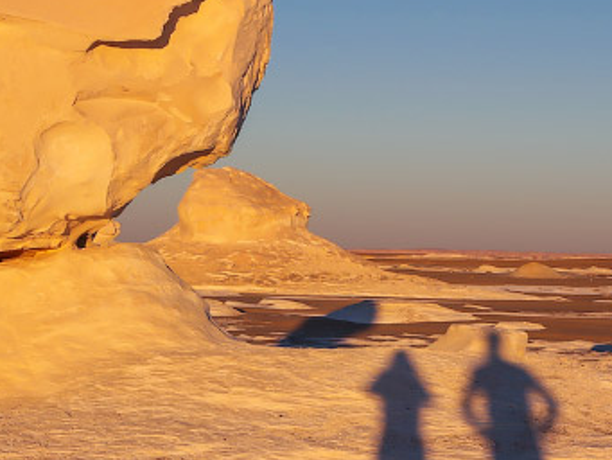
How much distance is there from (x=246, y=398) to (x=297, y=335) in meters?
12.6

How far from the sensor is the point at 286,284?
1742 inches

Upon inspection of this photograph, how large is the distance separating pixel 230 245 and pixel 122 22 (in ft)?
127

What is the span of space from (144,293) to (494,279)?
48972mm

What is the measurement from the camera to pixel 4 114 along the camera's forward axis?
938 cm

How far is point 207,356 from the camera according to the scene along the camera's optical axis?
10.2 m

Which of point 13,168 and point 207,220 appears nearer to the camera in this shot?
point 13,168

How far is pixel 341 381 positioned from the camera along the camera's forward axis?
392 inches

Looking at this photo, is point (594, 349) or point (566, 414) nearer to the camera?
point (566, 414)

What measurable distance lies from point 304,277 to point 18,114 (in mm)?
36103

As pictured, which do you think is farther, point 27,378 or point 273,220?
point 273,220

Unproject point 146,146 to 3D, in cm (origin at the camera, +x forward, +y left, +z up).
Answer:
(1014, 133, 69)

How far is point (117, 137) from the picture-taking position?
9.90 metres

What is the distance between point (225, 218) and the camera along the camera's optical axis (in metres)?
48.9

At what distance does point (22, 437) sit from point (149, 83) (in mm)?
3019

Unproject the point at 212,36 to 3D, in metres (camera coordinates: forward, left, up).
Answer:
(9.91, 0.76, 1.56)

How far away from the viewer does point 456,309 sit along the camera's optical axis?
106ft

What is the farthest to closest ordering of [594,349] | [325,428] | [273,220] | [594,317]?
1. [273,220]
2. [594,317]
3. [594,349]
4. [325,428]

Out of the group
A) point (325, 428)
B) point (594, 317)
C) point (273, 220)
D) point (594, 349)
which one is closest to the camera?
point (325, 428)

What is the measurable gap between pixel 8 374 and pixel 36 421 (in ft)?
3.49

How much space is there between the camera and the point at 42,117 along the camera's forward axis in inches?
373

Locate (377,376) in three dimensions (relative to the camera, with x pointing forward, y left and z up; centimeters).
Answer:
(1010, -58, -119)

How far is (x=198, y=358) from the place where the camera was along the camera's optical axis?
10.2 m
